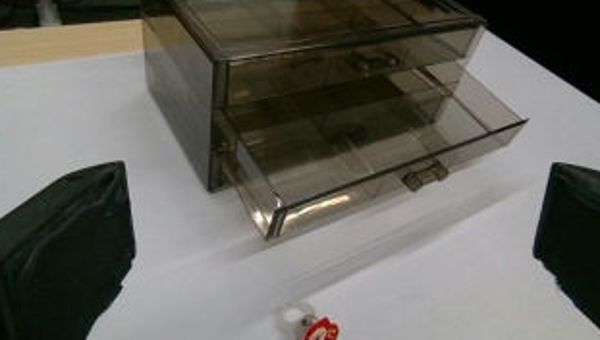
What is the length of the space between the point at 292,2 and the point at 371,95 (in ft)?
0.312

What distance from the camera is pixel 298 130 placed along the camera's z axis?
28.8cm

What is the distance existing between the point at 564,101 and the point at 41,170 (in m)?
0.531

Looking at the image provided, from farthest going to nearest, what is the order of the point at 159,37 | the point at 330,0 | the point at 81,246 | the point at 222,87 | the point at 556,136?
the point at 556,136 → the point at 330,0 → the point at 159,37 → the point at 222,87 → the point at 81,246

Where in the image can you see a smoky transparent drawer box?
(303, 58)

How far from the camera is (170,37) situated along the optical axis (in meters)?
0.274

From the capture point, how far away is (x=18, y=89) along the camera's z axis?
0.330 m

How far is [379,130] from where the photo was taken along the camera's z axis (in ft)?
1.129

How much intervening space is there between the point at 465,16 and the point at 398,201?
0.153 meters

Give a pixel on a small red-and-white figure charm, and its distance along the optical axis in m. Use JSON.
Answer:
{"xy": [313, 335], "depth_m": 0.210}

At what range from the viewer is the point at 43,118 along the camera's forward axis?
313 mm

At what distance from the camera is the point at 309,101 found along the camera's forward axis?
0.952ft

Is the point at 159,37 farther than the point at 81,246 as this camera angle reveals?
Yes

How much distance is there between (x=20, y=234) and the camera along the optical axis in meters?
0.062

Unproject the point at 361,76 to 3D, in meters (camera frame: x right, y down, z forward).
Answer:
(0.043, -0.064, 0.288)

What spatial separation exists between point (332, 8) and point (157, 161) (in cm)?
18.2

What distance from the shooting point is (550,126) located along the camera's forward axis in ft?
1.436

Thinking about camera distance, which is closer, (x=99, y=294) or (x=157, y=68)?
(x=99, y=294)

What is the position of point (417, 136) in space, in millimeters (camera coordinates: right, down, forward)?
(106, -30, 375)
